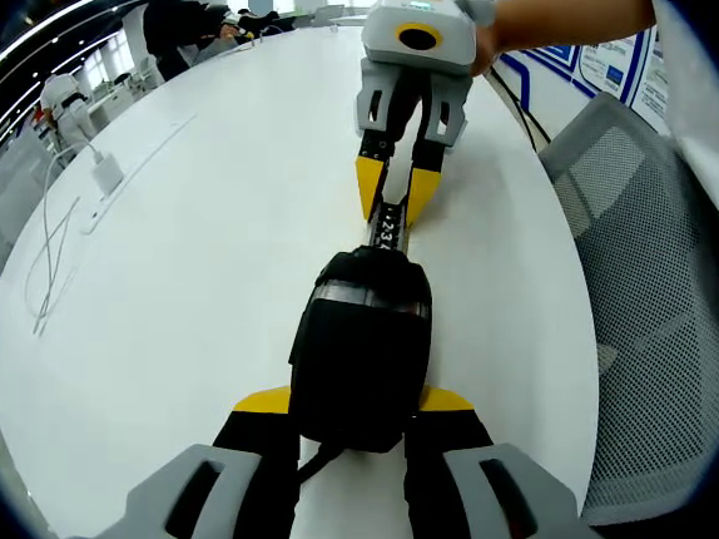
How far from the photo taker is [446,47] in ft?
0.39

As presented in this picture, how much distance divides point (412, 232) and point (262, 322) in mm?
133

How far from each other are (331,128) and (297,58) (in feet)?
1.69

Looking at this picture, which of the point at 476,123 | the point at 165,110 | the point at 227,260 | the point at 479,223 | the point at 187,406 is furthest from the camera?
the point at 165,110

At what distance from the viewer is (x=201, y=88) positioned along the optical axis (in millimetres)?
488

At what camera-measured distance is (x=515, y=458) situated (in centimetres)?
5.0

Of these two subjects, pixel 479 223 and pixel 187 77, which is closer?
pixel 479 223

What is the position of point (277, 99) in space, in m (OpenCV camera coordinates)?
(-0.140, -0.287, 0.368)

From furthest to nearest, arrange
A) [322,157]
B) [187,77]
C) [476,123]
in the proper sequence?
1. [187,77]
2. [476,123]
3. [322,157]

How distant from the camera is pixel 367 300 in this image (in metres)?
0.08

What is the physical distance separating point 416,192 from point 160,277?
0.23 meters

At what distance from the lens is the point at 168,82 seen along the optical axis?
0.66 meters

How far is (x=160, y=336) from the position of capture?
0.516 ft

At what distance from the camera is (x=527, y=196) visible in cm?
24.0

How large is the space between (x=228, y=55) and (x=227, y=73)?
45.7cm

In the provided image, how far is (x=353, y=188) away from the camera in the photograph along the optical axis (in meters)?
0.24

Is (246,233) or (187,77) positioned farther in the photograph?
(187,77)

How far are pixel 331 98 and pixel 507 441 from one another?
471mm

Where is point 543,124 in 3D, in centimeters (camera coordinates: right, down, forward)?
(189.8, -148.9, 194.8)

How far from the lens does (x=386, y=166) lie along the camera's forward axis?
0.19 m

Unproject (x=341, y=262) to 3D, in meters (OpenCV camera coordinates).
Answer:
(-0.006, -0.002, 0.086)

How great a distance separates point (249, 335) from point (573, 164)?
409mm

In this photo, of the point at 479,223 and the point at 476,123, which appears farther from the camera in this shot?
the point at 476,123
